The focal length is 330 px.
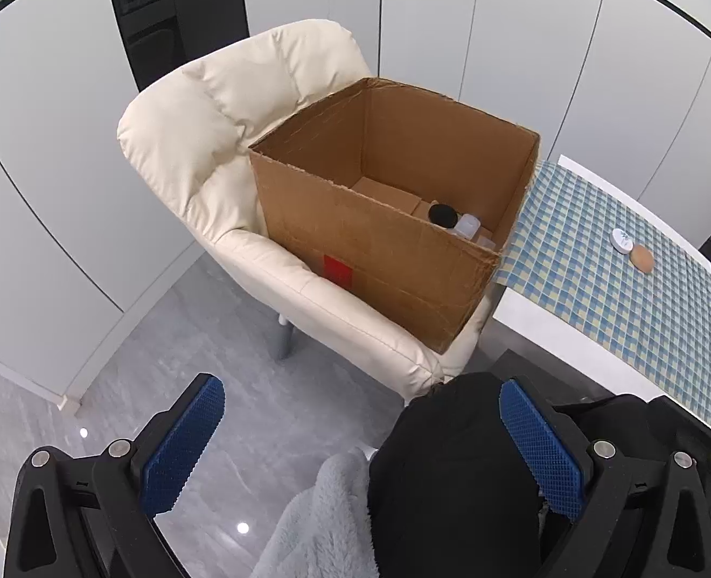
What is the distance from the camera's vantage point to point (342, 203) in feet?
1.047

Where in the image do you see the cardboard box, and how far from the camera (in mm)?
(390, 264), 357 mm

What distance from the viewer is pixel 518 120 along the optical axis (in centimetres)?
117.5

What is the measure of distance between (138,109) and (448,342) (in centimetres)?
53.0

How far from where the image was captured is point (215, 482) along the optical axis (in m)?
0.691

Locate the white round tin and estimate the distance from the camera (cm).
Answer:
(622, 238), 49.6 cm

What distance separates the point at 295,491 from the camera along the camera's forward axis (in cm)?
69.2

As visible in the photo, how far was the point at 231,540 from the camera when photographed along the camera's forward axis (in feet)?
1.991

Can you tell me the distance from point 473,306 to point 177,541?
91.3 cm

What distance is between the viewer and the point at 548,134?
3.725 feet

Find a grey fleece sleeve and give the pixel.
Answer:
(320, 539)

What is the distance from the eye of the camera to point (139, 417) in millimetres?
770

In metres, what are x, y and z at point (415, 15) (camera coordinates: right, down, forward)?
(0.249, -1.171, 1.043)

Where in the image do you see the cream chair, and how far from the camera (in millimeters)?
(213,146), 415 millimeters

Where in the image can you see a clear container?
[467, 227]

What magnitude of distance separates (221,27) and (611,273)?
109.5 centimetres

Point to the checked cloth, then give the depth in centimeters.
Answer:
[606, 307], 43.6 centimeters

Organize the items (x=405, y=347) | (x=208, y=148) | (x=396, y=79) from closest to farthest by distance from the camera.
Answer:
(x=405, y=347) < (x=208, y=148) < (x=396, y=79)

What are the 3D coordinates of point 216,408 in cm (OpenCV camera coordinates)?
(-4.7, 4.0, 10.0)

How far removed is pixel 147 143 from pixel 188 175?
0.246ft

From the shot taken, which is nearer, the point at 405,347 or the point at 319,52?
the point at 405,347

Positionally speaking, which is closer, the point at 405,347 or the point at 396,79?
the point at 405,347

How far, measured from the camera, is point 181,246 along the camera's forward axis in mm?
973
